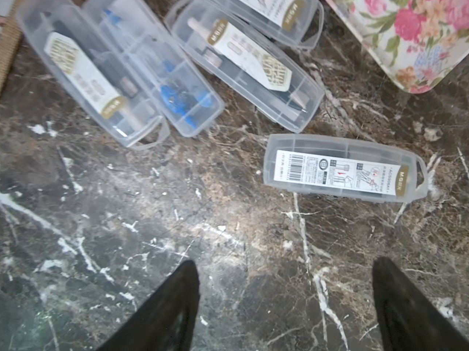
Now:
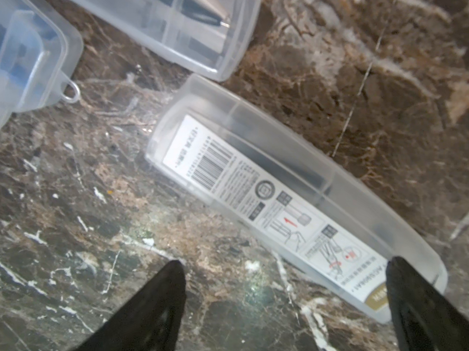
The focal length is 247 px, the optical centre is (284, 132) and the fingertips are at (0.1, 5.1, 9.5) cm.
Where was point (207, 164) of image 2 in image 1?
[294, 168]
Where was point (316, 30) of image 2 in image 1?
[337, 117]
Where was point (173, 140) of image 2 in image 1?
[275, 164]
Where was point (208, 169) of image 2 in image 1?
[296, 170]
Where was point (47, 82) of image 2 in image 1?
[202, 125]
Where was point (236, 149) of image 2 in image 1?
[304, 152]
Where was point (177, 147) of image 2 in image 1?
[278, 167]
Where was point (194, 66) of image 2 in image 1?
[287, 126]
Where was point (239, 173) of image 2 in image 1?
[309, 163]
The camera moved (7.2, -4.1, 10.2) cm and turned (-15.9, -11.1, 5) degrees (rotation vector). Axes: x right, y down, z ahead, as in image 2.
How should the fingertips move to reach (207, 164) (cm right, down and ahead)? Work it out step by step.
Same point in image 1: (294, 168)
Lens distortion: small
Without the rotation = (294, 168) rotated by (15.9, 11.1, -5) degrees = (343, 96)
Disparity in x = 343 - 207 = 136 px
Pixels from centre = 343 - 284 = 59 px
Depth = (focal length * move right - pixels from centre * move ahead) / disparity = (247 * 7.2 - 59 * 10.2) / 136 = (1778.4 - 601.8) / 136 = 1176.6 / 136 = 8.7 cm
Right of the camera = (x - centre x) * depth / focal length = (207 - 284) * 8.7 / 247 = -2.7 cm
Down from the camera = (y - centre y) * depth / focal length = (164 - 132) * 8.7 / 247 = 1.1 cm
Offset = (right, down, depth) - fingertips = (-2.7, 1.1, 8.7) - (0.1, 5.1, 9.5) = (-2.8, -4.0, -0.8) cm
Between the fingers? no
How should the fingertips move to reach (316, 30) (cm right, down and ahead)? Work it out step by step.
Same point in image 1: (337, 117)
Lens distortion: small
Without the rotation = (337, 117) rotated by (15.9, 11.1, -5) degrees = (390, 34)
Disparity in x = 390 - 316 = 74 px
Pixels from centre = 390 - 284 = 106 px
Depth = (focal length * move right - pixels from centre * move ahead) / disparity = (247 * 7.2 - 106 * 10.2) / 74 = (1778.4 - 1081.2) / 74 = 697.2 / 74 = 9.4 cm
Right of the camera ≈ 1.2 cm
Down from the camera ≈ -3.6 cm
Offset = (right, down, depth) - fingertips = (1.2, -3.6, 9.4) - (0.1, 5.1, 9.5) = (1.1, -8.7, -0.1) cm
Between the fingers? no
